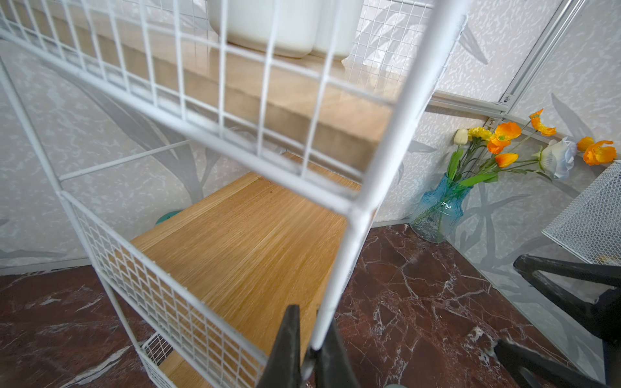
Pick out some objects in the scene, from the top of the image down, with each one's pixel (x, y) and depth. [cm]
orange artificial flower: [535, 121]; 52.3 cm
orange artificial flower: [509, 131]; 49.9 cm
yellow artificial flower: [481, 132]; 62.2 cm
yellow artificial flower: [505, 133]; 50.3 cm
orange artificial flower: [495, 145]; 50.7 cm
orange artificial flower: [503, 160]; 55.4 cm
white artificial rose: [556, 161]; 48.1 cm
blue glass vase: [438, 211]; 67.4 cm

